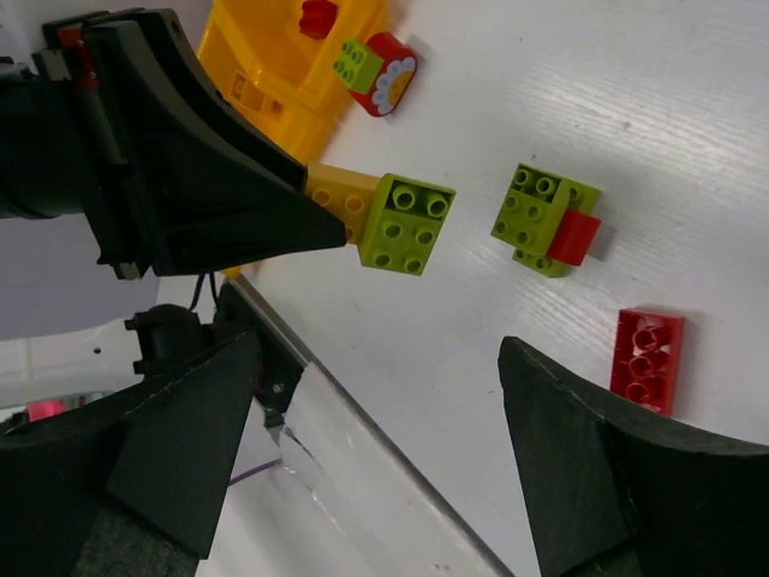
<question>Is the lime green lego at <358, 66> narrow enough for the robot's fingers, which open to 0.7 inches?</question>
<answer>nope</answer>
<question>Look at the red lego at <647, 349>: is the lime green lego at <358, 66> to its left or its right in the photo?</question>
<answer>left</answer>
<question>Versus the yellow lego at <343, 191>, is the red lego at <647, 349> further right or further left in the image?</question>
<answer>right</answer>
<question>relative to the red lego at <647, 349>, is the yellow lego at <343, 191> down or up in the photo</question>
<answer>up</answer>
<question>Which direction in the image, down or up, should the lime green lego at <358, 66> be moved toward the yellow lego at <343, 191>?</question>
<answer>down</answer>
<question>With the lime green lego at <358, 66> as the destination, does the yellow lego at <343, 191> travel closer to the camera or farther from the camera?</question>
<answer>farther</answer>
